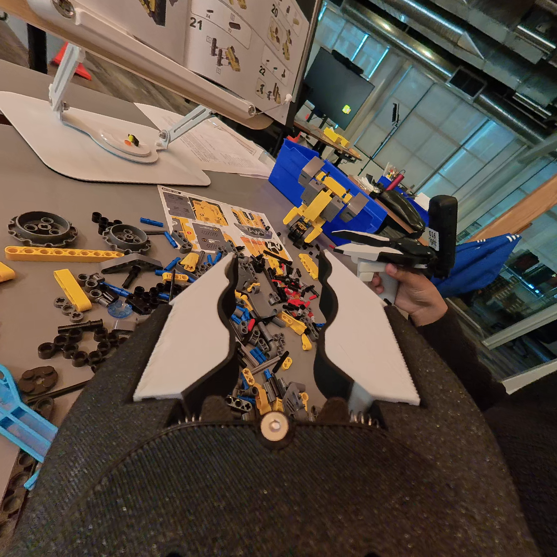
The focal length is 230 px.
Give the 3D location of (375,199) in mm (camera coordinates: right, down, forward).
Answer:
(684, -557, 1647)

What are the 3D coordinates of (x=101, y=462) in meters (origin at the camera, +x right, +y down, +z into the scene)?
(-0.037, 0.039, 0.050)

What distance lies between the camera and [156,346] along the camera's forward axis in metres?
0.075

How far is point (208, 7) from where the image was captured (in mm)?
230

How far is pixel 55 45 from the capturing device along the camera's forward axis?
140.7cm

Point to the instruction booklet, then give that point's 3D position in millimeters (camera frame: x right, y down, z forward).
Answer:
[241,45], at (-42, -262, 262)

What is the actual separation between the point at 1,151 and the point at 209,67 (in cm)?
22.2

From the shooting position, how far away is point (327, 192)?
41.8cm

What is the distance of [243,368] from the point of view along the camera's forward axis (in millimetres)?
213

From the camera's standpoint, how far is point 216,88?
26.4 cm

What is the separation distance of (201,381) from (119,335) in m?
0.148

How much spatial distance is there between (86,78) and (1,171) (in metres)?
2.875

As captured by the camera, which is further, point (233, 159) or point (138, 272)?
point (233, 159)

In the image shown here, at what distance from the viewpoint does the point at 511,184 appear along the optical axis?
495.5 cm

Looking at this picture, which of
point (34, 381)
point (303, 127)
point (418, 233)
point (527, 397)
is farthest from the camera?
point (303, 127)

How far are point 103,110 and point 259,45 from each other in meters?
0.284

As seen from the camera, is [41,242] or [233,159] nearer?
[41,242]

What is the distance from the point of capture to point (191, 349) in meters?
0.074
